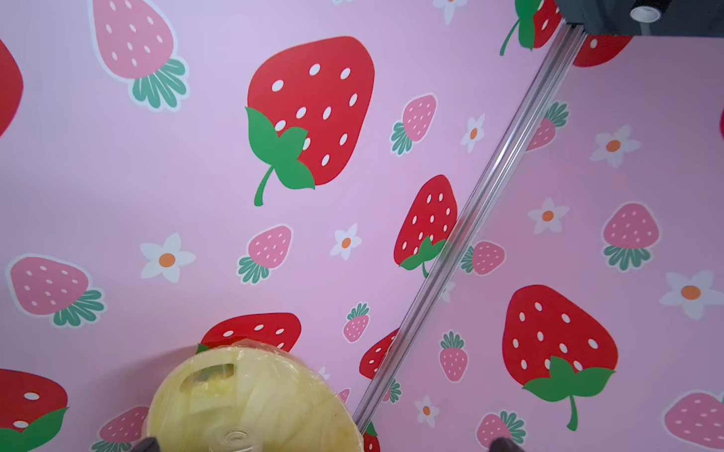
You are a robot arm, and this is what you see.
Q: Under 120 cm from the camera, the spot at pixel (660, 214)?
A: yes
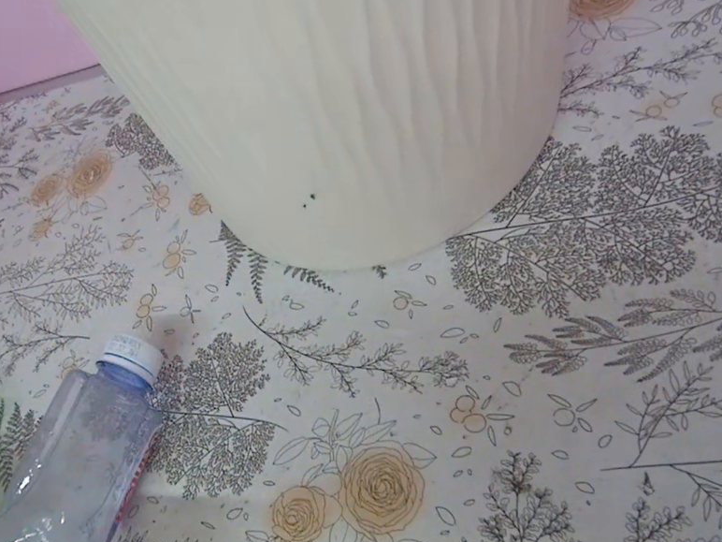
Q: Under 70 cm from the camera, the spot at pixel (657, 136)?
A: yes
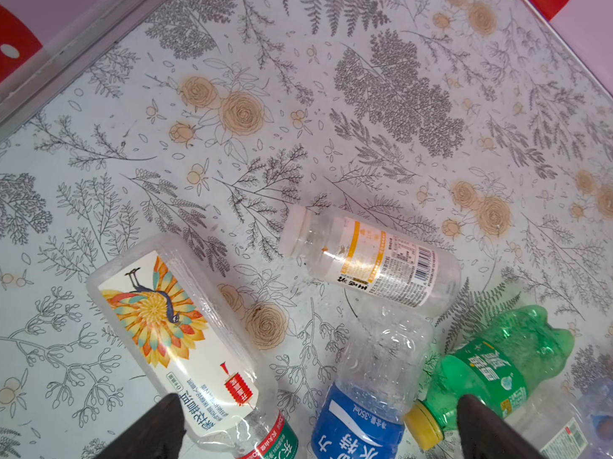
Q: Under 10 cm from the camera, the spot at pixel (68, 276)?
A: no
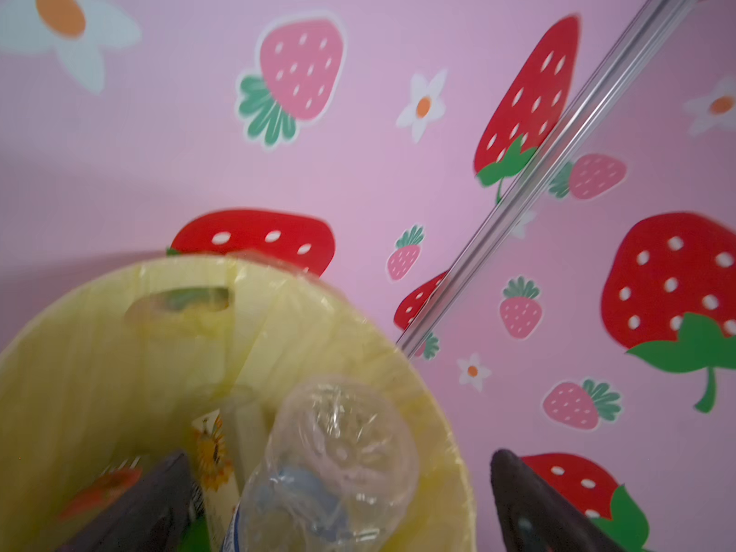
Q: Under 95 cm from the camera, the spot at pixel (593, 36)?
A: yes
